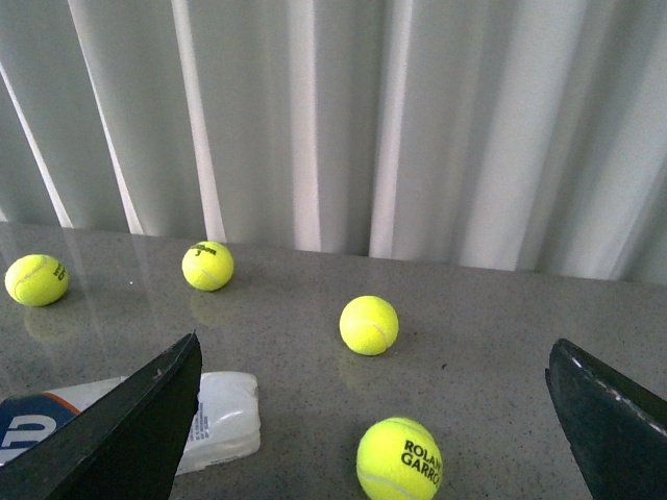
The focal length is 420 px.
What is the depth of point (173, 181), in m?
0.693
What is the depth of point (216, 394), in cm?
35.5
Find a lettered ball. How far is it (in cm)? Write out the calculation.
Pixel: (206, 260)
Endpoints: (182, 266), (233, 266)
Span in pixels = 233 - 182 = 51 px
True span: about 6.7 cm
Distance = focal length * true span / span in pixels = 420 * 6.7 / 51 = 55.2 cm
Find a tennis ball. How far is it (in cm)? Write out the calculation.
Pixel: (399, 458)
Endpoints: (356, 458), (441, 458)
Span in pixels = 441 - 356 = 85 px
True span: about 6.4 cm
Distance = focal length * true span / span in pixels = 420 * 6.4 / 85 = 31.6 cm
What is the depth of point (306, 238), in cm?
69.1
